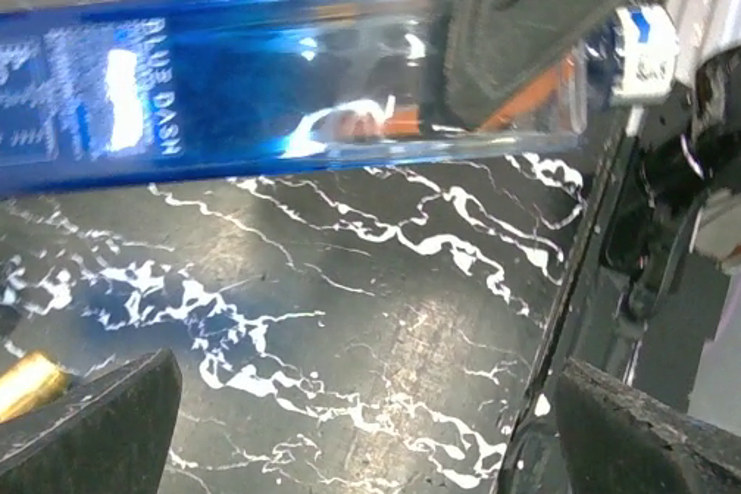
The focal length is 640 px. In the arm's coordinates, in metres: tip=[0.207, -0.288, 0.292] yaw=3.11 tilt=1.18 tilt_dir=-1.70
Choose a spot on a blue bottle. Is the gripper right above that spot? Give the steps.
Blue bottle: at (268, 81)
Where the gripper would land: (267, 444)
Offset right in the picture ~ -0.024 m
Offset up in the picture ~ 0.097 m
Picture right, in the arm's axes = (cos(yaw), sin(yaw)) = (cos(3.11), sin(3.11)) = (-1.000, 0.032)
Picture up, in the arm's axes = (-sin(yaw), cos(yaw)) = (-0.032, -1.000)
Move = offset right * picture right + offset up * picture up = -0.024 * (-1.000, 0.032) + 0.097 * (-0.032, -1.000) = (0.021, -0.098) m
Goal = tip + move = (0.207, -0.288) + (0.021, -0.098) = (0.228, -0.386) m
Distance to move = sqrt(0.021**2 + (-0.098)**2) = 0.100 m
Lined up (within 0.02 m)? 0.100 >= 0.02, so no
